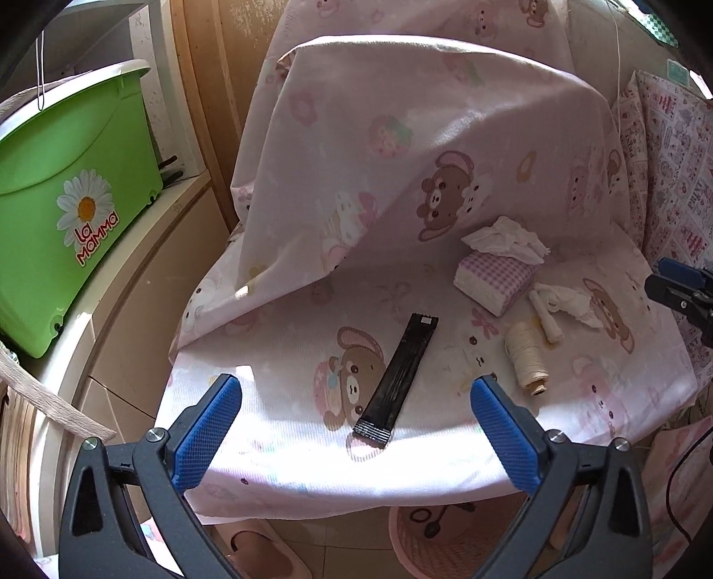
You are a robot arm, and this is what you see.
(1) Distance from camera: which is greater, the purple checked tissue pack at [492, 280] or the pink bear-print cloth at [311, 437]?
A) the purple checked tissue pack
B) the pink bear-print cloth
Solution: A
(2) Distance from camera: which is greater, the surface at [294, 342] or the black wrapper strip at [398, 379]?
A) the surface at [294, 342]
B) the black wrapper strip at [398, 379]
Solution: A
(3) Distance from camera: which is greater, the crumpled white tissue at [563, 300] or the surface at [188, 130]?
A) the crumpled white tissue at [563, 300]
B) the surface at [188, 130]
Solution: B
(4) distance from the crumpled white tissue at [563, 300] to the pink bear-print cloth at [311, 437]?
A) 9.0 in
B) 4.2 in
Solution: A
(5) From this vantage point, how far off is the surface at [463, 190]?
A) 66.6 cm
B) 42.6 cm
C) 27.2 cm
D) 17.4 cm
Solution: D
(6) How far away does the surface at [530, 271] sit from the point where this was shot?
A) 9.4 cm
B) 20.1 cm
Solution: B
